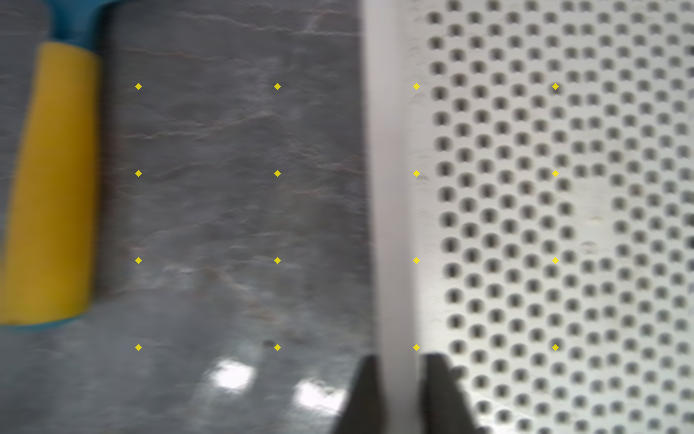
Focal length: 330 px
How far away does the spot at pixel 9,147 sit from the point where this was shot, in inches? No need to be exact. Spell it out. six inches
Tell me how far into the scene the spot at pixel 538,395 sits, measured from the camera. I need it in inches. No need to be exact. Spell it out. six inches
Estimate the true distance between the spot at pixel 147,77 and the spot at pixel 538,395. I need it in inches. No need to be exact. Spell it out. nine inches
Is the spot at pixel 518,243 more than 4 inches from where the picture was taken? yep
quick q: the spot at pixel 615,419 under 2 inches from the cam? nope
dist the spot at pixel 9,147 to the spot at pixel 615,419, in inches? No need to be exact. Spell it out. twelve inches
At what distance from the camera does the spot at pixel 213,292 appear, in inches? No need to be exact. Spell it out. seven inches
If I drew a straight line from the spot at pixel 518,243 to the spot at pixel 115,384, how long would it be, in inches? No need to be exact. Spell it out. eight inches
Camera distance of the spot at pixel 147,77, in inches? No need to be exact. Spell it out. six inches
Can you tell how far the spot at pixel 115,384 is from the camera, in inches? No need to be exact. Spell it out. seven inches
